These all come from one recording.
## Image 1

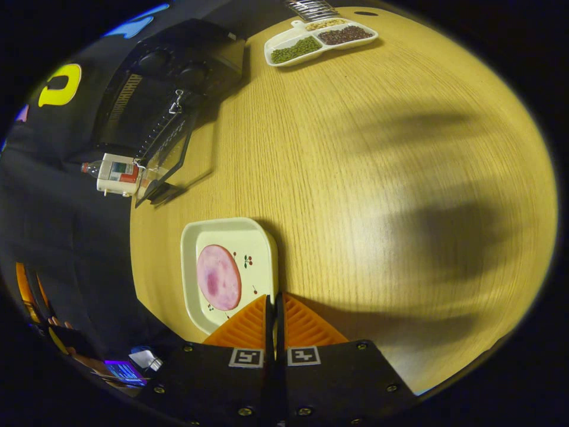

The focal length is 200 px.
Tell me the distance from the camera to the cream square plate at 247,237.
163 millimetres
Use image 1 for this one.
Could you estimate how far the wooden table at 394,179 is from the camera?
103 millimetres
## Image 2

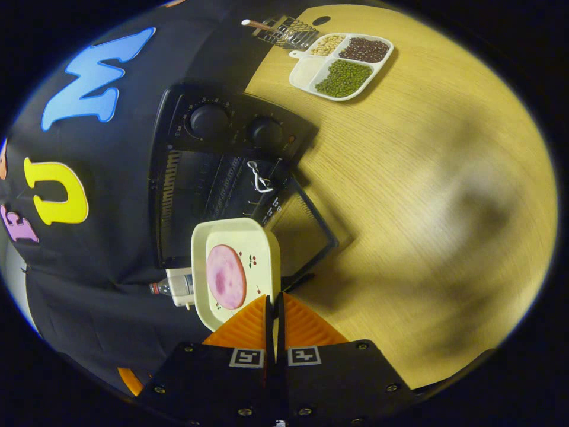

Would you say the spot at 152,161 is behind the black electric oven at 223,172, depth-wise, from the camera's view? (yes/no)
no
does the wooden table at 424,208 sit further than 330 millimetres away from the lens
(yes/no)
no
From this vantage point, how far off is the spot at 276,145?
216 millimetres
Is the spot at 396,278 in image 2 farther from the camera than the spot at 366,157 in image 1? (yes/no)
yes
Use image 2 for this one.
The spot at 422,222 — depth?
137 millimetres
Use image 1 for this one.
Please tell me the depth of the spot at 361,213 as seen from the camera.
115 millimetres
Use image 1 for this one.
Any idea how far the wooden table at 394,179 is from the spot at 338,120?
69 millimetres
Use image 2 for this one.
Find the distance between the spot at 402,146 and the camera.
146 millimetres
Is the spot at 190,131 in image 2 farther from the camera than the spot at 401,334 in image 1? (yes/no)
yes
